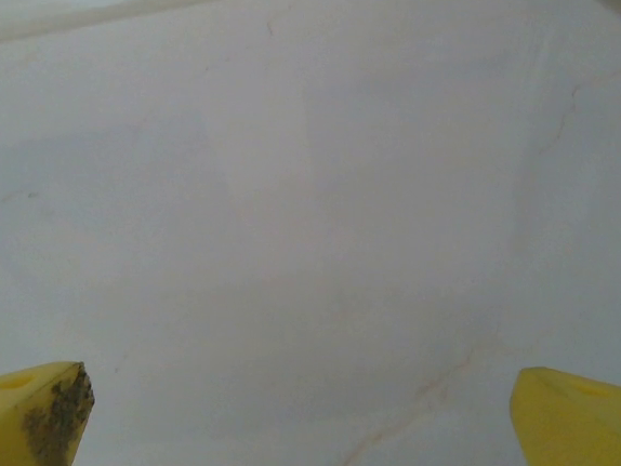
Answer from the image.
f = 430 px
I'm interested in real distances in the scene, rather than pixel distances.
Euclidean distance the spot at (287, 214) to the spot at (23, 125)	0.228m
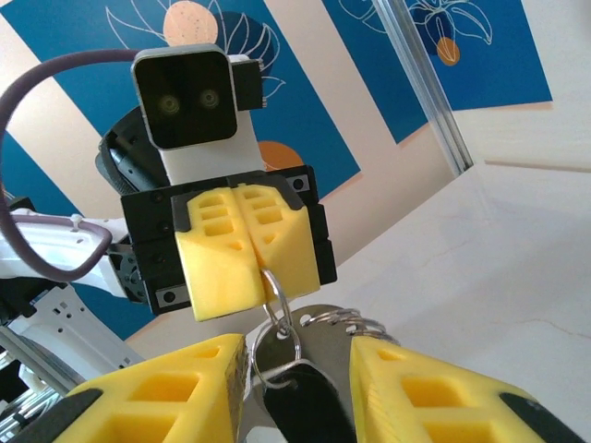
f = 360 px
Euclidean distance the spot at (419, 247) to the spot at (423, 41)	0.450m
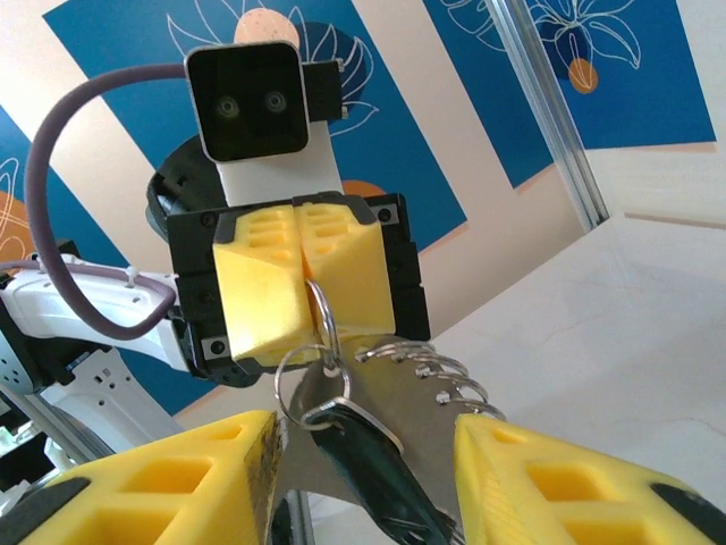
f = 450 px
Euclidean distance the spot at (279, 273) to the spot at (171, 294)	0.240m
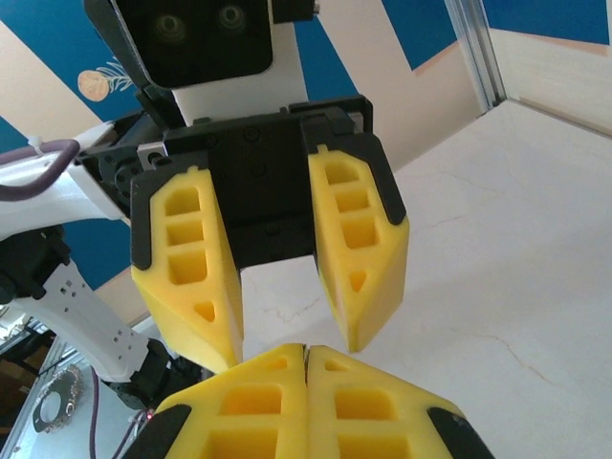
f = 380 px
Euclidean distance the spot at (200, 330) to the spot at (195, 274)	0.021m
